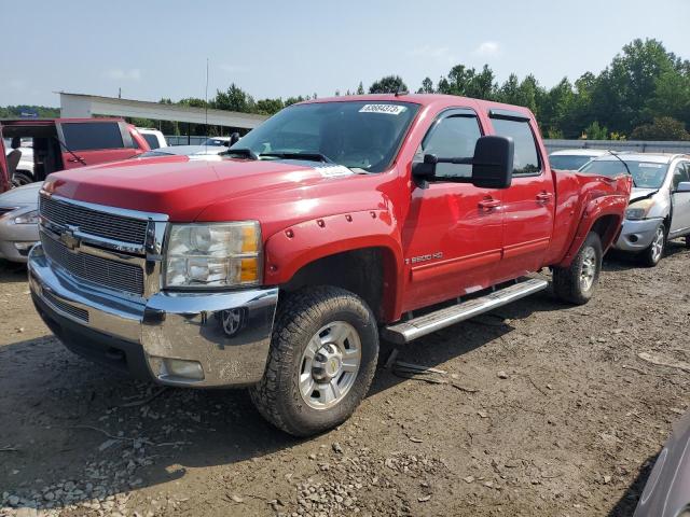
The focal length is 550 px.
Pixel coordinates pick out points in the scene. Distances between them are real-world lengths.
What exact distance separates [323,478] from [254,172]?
1657mm

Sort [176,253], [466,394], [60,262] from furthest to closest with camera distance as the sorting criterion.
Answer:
[466,394], [60,262], [176,253]

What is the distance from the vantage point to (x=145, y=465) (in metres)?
2.87

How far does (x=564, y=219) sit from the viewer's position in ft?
17.8

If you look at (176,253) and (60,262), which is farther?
(60,262)

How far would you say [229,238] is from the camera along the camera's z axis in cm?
265

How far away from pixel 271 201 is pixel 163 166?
87cm

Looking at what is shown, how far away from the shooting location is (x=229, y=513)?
8.45 feet

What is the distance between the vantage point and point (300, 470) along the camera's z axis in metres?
2.92

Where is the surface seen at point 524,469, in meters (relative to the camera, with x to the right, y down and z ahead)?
(0.98, 1.16, 3.04)

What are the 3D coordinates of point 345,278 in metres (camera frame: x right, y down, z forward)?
(0.00, 0.13, 3.58)

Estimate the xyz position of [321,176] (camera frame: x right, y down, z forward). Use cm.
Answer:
(-13, -47, 319)

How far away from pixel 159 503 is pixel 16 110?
87.1m

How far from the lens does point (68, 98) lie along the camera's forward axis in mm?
28906

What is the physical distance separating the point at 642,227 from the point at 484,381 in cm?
573

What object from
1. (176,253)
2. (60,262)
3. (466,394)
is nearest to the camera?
(176,253)

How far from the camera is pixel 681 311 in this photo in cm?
619

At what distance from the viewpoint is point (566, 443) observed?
3.33 m

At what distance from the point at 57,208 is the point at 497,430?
2.92m

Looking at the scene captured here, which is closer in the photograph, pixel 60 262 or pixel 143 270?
pixel 143 270

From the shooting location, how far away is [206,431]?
3.24 m

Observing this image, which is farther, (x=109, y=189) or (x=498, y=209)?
(x=498, y=209)

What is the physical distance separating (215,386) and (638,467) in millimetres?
2378
